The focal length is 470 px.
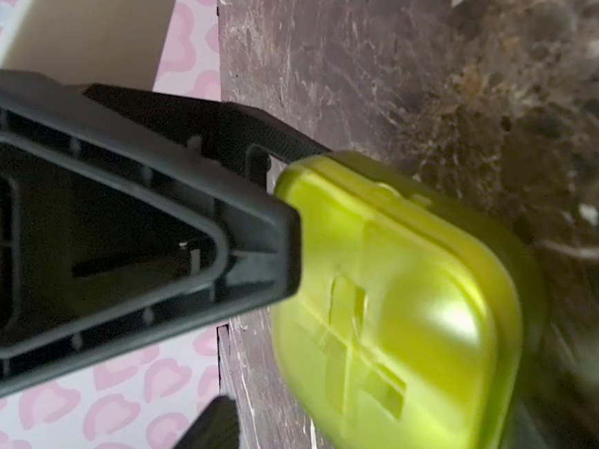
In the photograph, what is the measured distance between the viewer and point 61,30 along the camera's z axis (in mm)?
137

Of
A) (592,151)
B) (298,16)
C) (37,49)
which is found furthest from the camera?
(298,16)

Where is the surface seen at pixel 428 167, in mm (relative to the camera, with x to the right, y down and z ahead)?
(36, -15, 123)

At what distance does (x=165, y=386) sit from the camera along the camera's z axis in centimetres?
67.7

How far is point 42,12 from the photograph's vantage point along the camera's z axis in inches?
5.24

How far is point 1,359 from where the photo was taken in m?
0.109

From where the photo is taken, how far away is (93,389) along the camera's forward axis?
645 millimetres

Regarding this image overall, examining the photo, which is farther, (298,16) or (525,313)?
(298,16)

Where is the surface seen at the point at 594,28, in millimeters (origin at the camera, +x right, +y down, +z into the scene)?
(49, -30, 68)

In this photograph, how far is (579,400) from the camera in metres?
0.086

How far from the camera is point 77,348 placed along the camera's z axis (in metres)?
0.103

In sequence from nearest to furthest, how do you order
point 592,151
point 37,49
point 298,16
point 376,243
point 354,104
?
point 592,151 < point 376,243 < point 37,49 < point 354,104 < point 298,16

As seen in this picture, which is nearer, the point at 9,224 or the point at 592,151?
the point at 592,151

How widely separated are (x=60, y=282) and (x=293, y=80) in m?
0.149

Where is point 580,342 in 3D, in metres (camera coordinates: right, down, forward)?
(0.052, 0.020, 0.083)

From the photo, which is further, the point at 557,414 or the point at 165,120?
the point at 165,120

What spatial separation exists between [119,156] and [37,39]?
0.206ft

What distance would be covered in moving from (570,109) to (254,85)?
25.9cm

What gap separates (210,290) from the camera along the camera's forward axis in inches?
3.59

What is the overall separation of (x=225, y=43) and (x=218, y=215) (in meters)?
0.348

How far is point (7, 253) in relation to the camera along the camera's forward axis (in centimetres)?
11.2

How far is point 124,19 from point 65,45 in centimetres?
1.8

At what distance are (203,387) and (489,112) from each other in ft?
2.171
